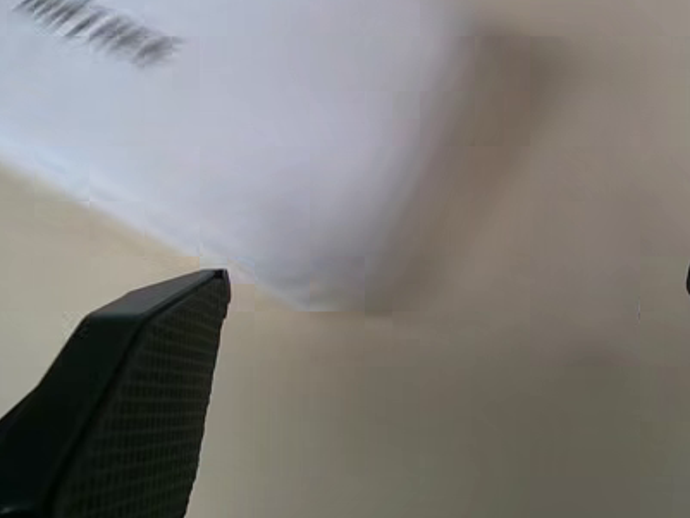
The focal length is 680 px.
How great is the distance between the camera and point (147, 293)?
3.53 inches

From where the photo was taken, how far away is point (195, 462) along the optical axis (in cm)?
9.2

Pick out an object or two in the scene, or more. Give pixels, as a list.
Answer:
- box (198, 109)

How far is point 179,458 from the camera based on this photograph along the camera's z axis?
8.6 centimetres

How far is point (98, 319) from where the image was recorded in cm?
7.6

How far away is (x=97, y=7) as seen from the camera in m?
0.173

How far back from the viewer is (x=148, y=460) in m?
0.075

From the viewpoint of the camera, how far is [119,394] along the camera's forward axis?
0.068m

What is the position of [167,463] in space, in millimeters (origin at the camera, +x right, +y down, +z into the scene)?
(-20, 23, 81)

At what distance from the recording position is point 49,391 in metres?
0.067
